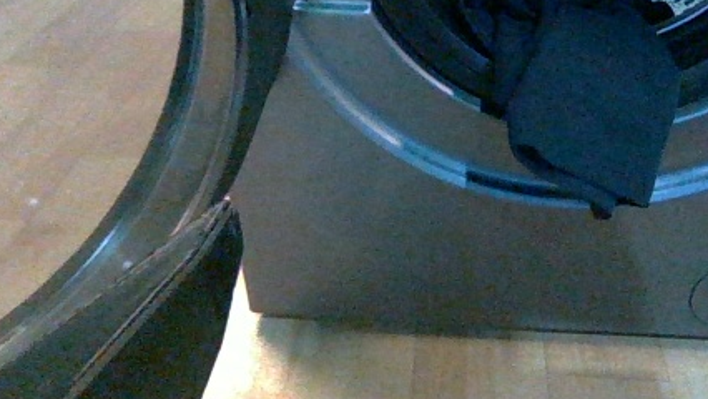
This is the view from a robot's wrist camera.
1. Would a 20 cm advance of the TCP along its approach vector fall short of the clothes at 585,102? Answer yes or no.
yes
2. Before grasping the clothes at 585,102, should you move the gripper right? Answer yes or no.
yes
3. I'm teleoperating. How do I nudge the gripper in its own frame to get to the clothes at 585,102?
right 10.2 cm / down 18.9 cm / forward 36.7 cm
